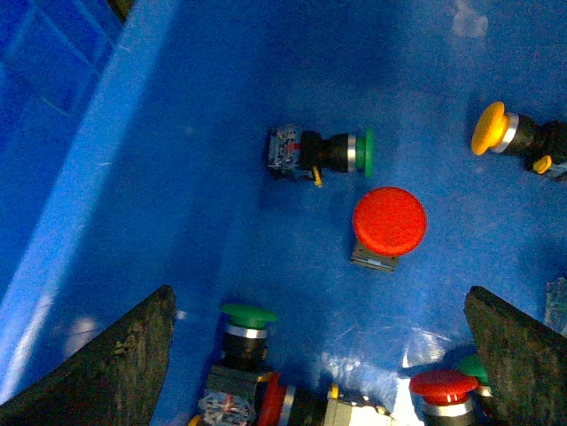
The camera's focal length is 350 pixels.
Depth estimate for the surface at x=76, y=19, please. Its depth is about 23.3 centimeters.
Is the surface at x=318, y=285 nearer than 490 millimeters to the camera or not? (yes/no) Yes.
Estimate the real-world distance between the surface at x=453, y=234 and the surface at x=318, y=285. They're about 10.6 centimeters apart.
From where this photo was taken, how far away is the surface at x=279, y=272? The camera is 26.2 centimeters from the surface at x=279, y=272.
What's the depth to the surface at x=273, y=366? Depth: 24.0 centimeters.
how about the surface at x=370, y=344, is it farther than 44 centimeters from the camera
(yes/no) No.
